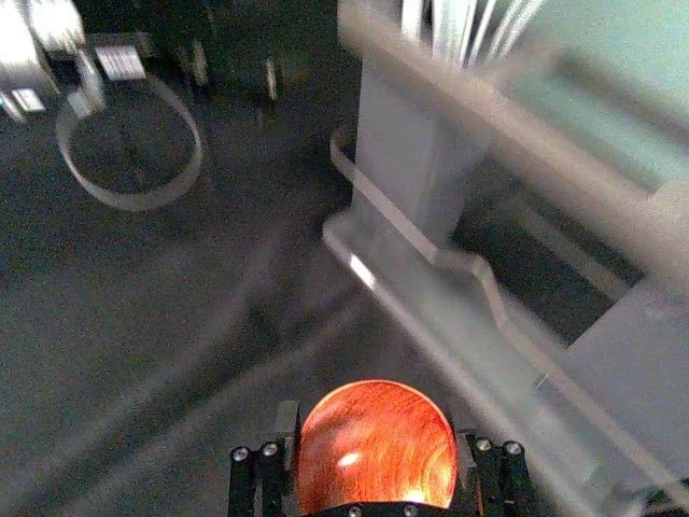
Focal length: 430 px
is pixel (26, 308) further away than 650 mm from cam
nope
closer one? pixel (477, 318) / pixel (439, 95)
pixel (439, 95)
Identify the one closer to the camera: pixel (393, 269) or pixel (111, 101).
pixel (393, 269)
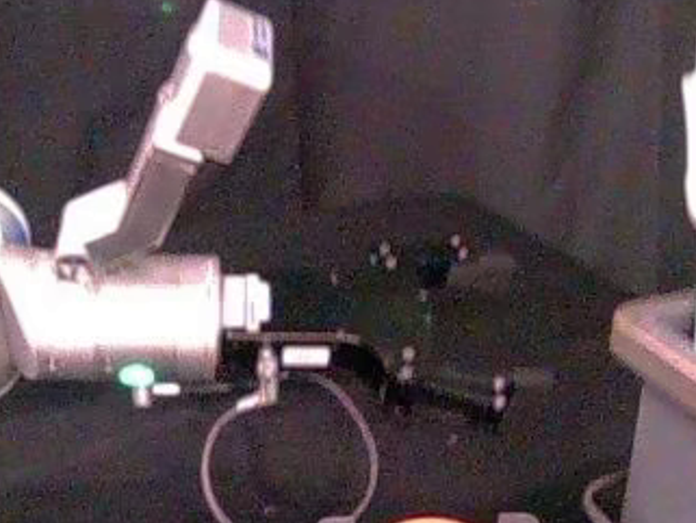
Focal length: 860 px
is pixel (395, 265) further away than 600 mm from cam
nope
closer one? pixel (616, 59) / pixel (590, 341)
pixel (590, 341)
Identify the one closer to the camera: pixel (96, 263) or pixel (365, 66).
pixel (96, 263)
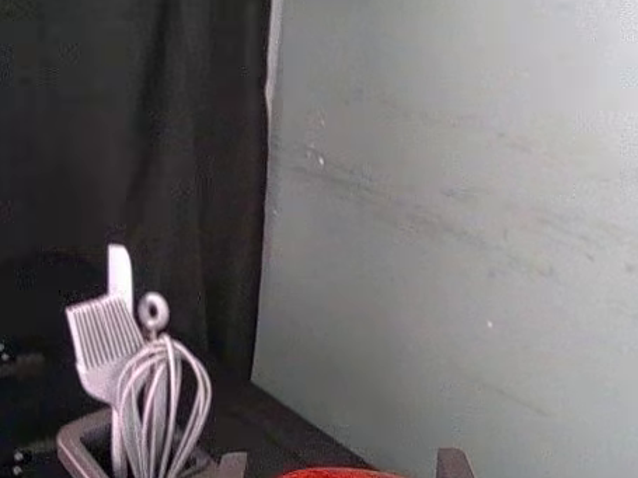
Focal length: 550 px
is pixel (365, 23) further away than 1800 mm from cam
nope
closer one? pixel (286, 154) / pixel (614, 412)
pixel (614, 412)
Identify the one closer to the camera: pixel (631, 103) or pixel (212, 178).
pixel (631, 103)
